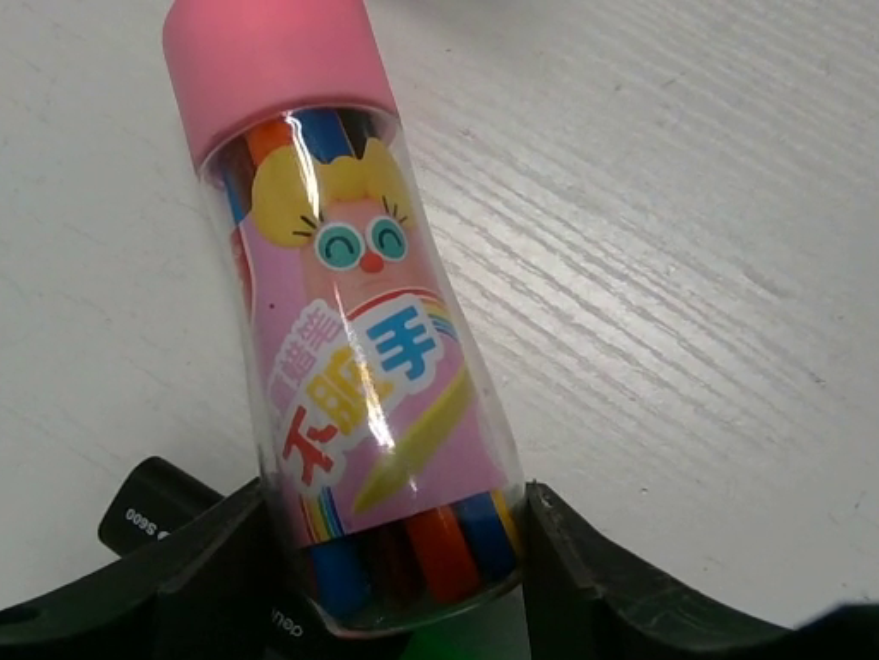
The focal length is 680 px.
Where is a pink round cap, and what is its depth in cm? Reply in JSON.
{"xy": [249, 60], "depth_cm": 11.6}
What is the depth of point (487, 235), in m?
0.157
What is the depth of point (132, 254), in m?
0.164
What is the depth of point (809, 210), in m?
0.151
